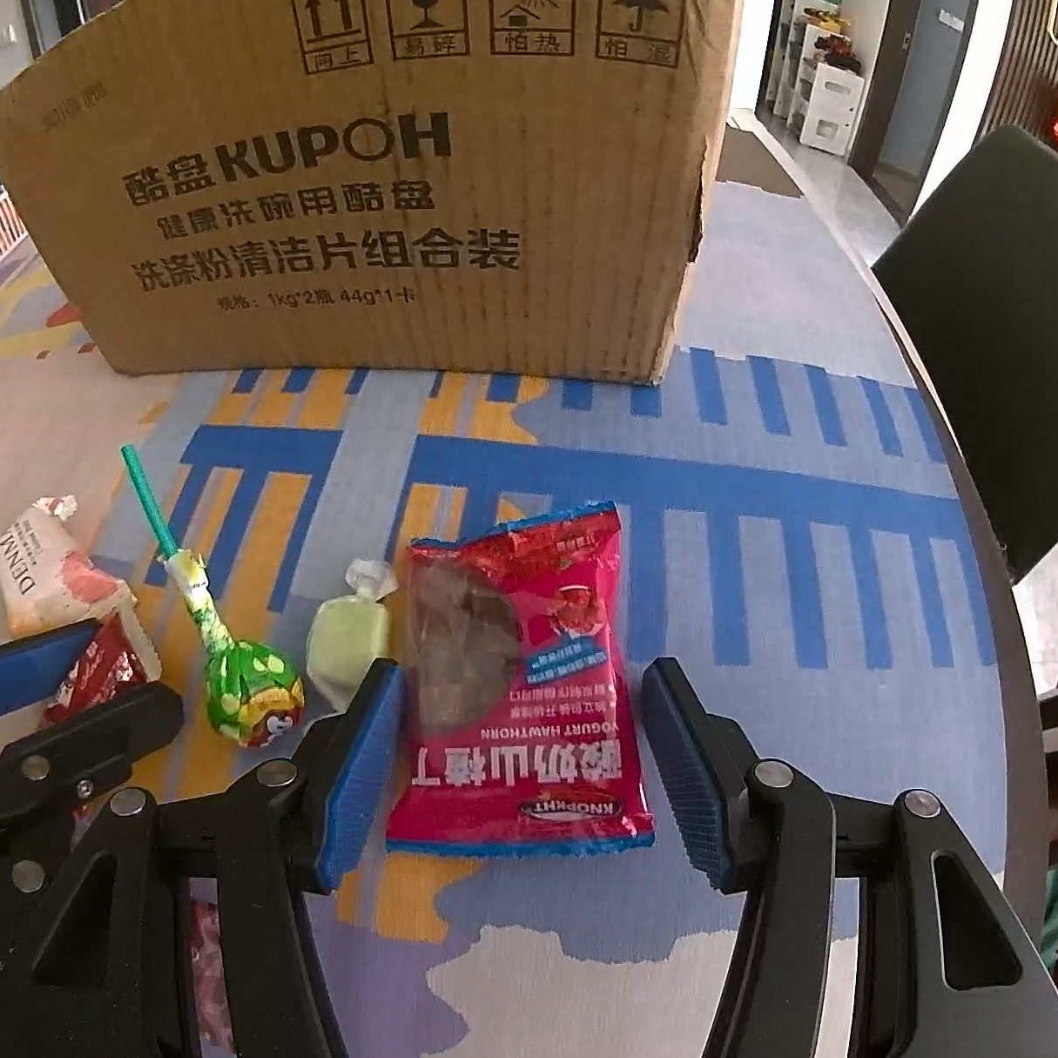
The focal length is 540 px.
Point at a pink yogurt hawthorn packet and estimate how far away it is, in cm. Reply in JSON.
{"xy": [518, 717], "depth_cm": 10.6}
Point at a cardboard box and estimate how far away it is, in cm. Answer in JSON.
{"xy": [431, 148], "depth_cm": 10.1}
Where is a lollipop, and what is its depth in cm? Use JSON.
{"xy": [252, 686], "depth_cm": 10.3}
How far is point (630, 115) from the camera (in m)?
0.089
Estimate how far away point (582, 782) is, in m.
0.099
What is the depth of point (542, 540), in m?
0.131
